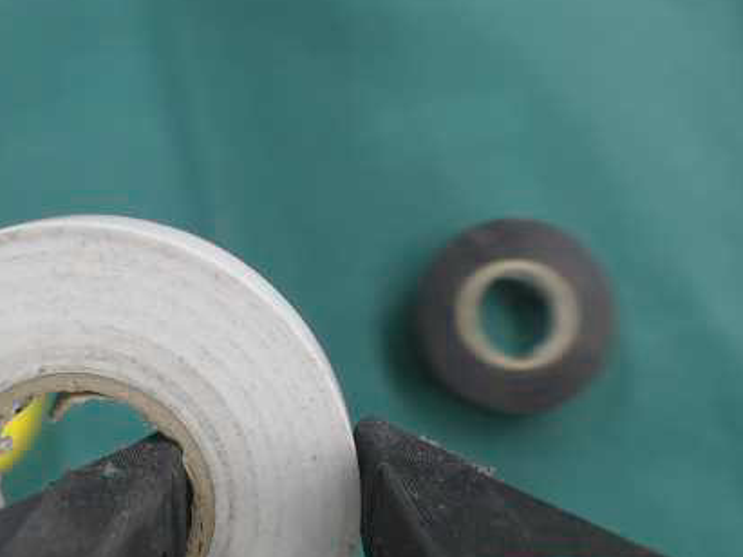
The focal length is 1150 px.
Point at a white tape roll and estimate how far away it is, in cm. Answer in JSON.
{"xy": [131, 311], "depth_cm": 14.4}
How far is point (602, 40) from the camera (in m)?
0.423
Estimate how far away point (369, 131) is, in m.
0.421
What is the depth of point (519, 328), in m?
0.413
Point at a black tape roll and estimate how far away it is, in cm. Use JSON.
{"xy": [532, 254], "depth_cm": 39.9}
